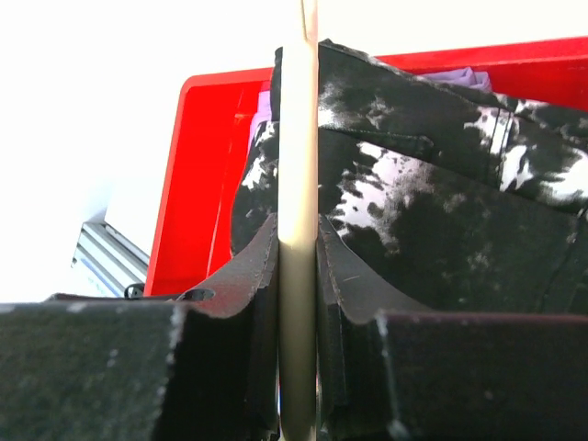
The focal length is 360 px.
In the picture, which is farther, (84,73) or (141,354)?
(84,73)

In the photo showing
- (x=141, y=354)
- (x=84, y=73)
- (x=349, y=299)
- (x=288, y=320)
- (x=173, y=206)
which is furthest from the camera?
(x=84, y=73)

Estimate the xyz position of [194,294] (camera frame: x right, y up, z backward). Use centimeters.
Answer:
(-2.1, -1.6, -6.9)

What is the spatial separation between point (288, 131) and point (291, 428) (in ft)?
0.280

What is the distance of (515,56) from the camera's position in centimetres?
22.1

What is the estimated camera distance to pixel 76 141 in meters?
0.557

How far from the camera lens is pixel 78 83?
536mm

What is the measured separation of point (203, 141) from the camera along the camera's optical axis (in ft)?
1.265

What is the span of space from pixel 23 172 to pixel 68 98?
0.420 ft

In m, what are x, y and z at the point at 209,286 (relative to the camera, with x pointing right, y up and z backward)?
(-0.019, -0.016, -0.074)

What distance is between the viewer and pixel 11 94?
0.482m

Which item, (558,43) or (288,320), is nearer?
(288,320)

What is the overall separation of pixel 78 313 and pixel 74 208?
656 mm

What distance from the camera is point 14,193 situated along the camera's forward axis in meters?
0.514

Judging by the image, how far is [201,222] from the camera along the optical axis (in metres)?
0.395

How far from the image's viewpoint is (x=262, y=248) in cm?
9.9

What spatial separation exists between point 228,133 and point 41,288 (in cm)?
44.9

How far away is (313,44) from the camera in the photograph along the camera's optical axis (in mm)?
106

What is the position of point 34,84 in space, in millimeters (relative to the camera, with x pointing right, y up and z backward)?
(-377, 177, -497)

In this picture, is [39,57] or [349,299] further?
[39,57]

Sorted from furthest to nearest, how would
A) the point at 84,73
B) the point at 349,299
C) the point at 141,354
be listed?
the point at 84,73, the point at 349,299, the point at 141,354

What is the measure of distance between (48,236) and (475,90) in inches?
24.89

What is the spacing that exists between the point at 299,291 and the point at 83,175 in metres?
0.601
